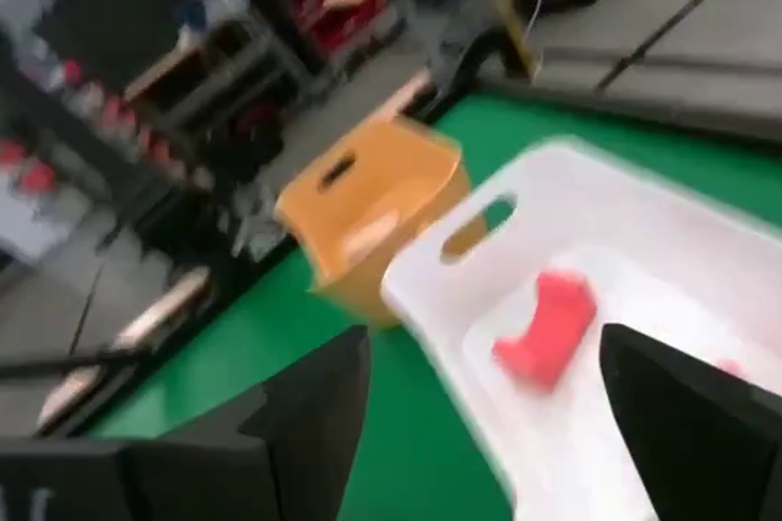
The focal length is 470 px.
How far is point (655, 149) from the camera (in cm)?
35.5
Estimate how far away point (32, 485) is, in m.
0.036
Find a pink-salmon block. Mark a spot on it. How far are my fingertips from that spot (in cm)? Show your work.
Where the fingertips would meet: at (482, 343), depth: about 10.9 cm
Pink-salmon block: at (545, 330), depth: about 26.8 cm
Ahead = object depth - fingertip depth = 26.8 - 10.9 = 15.9 cm
Right of the fingertips: about 5.1 cm
Down from the fingertips: about 2.0 cm
Straight-line distance = sqrt(ahead^2 + right^2 + down^2) = sqrt(15.9^2 + 5.1^2 + 2.0^2) = 16.8 cm
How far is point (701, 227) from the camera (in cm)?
19.8
